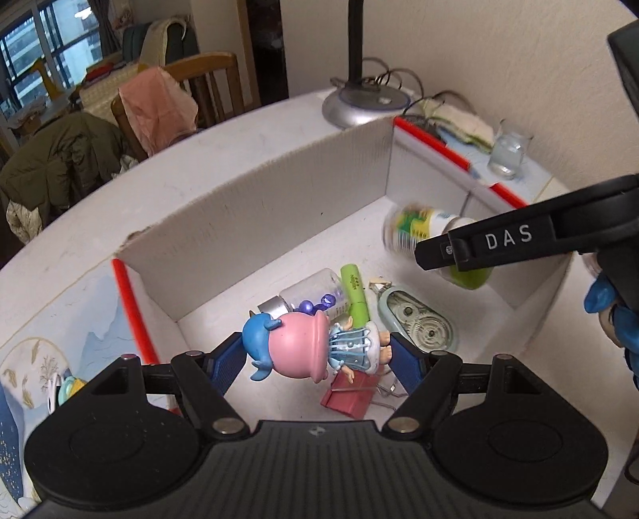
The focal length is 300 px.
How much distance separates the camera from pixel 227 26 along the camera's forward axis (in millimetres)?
1389

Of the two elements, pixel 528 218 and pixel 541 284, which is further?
pixel 541 284

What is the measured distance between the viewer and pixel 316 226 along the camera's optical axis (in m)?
0.31

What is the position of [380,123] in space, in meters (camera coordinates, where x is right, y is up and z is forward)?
(0.062, 0.136, 0.259)

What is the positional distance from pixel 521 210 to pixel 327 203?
0.728 feet

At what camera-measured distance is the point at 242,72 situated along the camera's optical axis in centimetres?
173.1

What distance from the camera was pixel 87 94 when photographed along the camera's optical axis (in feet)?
4.86

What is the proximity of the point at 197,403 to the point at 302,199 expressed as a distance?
22.6cm

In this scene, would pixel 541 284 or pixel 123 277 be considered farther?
pixel 541 284

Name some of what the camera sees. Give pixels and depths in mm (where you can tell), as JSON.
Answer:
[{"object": "green tube", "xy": [356, 296], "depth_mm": 256}, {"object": "red binder clip", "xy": [352, 393], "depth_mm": 208}, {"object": "open cardboard box", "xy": [256, 200], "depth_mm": 237}, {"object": "clear vial", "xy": [310, 294]}, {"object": "correction-tape dispenser", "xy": [417, 325], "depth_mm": 239}]

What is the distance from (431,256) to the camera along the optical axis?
0.16 metres

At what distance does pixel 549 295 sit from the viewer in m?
0.16

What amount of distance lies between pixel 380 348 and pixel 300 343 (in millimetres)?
36

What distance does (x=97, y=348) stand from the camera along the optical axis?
25.0cm

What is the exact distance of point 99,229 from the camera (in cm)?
35.0

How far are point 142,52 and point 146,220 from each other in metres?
2.25

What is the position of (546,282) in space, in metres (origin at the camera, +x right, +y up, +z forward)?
(0.192, -0.014, 0.195)

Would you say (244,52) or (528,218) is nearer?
(528,218)
